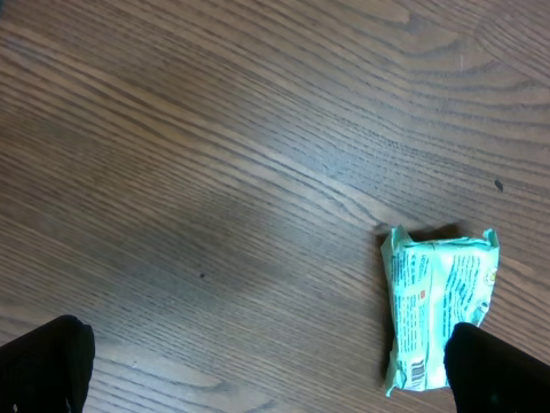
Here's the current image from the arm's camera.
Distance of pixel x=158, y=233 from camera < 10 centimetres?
No.
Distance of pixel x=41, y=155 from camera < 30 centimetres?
Yes.
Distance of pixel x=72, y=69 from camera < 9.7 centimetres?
No.
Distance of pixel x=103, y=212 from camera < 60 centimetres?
Yes.
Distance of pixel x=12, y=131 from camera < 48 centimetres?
Yes.
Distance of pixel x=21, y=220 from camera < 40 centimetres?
Yes.
